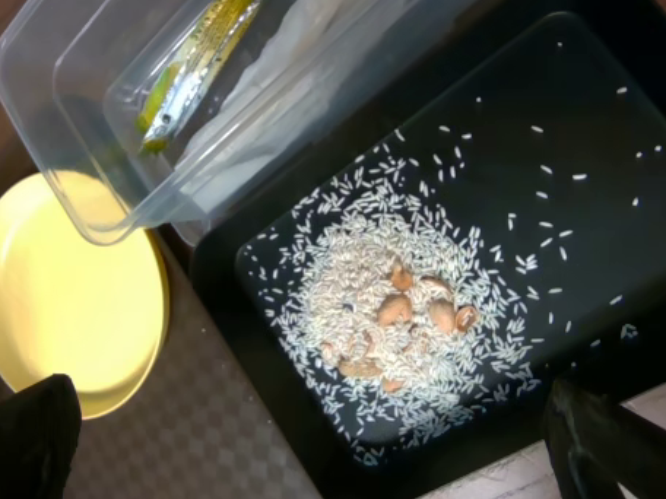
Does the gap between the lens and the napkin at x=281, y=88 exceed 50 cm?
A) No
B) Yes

A

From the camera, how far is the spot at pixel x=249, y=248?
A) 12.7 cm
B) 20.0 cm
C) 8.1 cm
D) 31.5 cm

D

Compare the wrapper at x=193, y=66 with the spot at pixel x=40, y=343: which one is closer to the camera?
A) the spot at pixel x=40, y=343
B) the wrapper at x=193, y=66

B

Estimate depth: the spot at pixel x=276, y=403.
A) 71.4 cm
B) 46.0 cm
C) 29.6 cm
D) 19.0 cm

C

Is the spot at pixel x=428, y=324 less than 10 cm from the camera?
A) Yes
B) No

B

